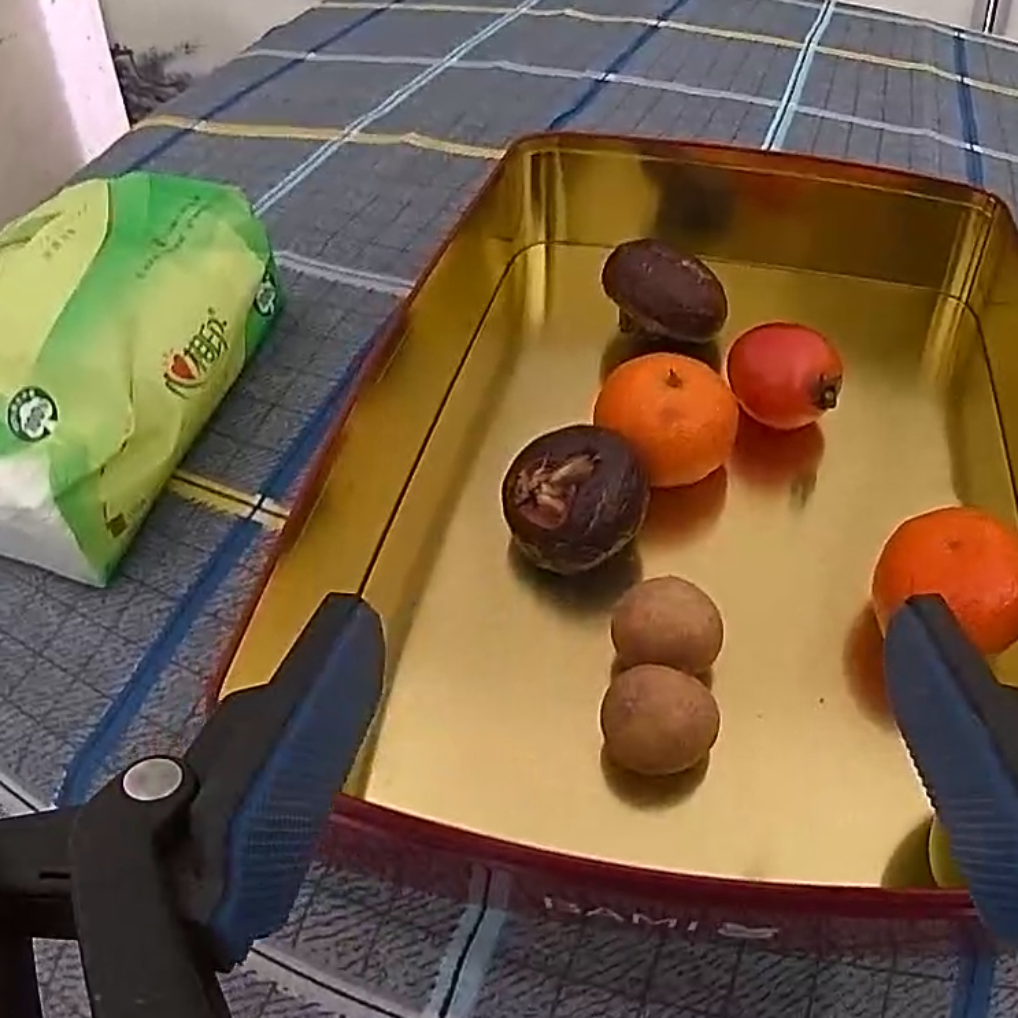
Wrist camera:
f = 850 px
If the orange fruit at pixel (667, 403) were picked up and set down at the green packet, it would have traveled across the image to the left.
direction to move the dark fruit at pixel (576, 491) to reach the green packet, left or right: left
